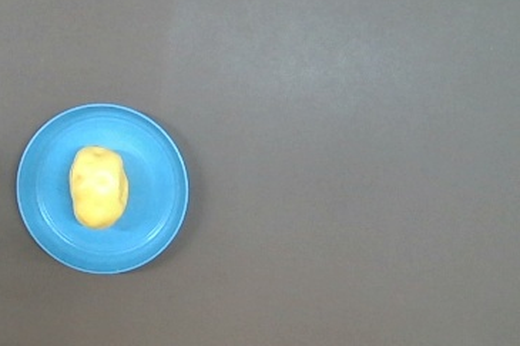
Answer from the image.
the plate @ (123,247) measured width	0.20 meters
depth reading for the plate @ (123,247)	0.66 meters
